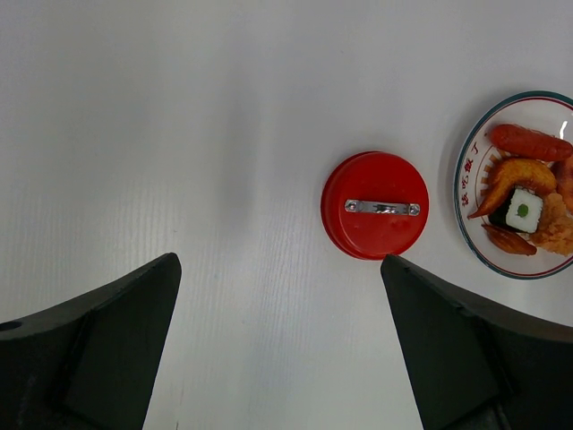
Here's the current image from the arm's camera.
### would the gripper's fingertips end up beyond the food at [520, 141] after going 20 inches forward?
Yes

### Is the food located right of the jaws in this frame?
Yes

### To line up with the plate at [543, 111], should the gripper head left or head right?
Right

